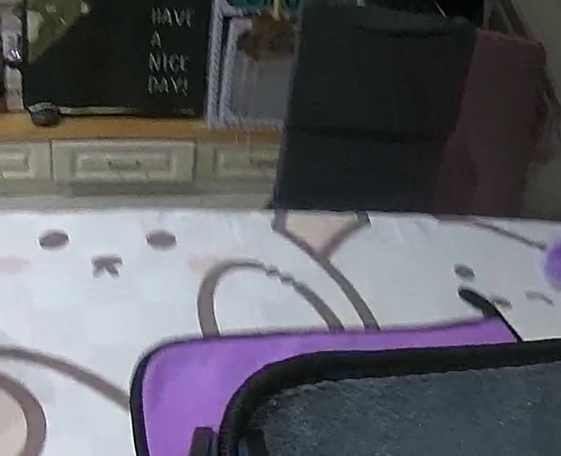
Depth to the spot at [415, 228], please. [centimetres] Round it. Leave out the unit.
58
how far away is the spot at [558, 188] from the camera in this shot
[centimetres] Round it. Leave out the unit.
250
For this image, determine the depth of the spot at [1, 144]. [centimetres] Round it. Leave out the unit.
190
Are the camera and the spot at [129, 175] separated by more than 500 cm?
No.
